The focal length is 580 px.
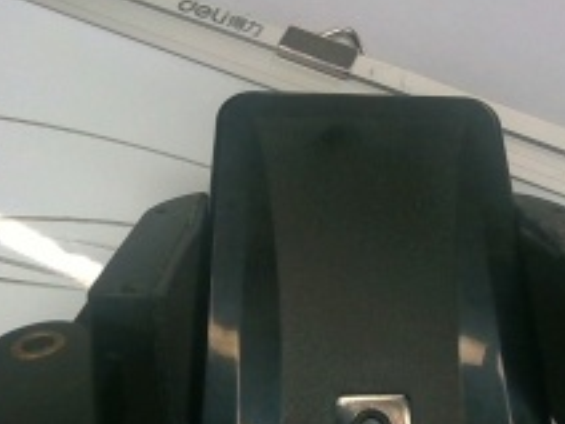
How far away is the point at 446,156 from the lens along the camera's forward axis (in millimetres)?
89

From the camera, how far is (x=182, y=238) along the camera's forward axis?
0.08 metres

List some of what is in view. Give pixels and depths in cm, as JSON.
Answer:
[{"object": "black whiteboard eraser", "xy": [355, 326], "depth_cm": 7.6}]

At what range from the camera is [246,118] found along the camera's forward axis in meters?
0.10

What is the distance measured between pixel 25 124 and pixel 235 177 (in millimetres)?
69

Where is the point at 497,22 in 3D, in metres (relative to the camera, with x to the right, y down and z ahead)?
(0.061, -0.053, 0.163)

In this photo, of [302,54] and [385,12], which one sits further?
[385,12]

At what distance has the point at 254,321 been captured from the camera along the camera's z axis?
0.256ft

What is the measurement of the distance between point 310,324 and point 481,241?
1.10 inches

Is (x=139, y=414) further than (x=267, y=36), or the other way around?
(x=267, y=36)

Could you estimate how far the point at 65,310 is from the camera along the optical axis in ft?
0.38

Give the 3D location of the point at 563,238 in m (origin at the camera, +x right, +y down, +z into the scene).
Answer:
(0.039, 0.004, 0.078)

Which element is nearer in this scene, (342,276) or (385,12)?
(342,276)

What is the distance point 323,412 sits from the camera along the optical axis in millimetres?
71

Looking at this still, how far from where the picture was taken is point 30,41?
0.479ft

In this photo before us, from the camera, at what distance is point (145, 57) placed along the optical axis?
14.4 centimetres

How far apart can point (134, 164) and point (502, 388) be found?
0.09 metres

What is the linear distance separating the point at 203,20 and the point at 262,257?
3.33 inches
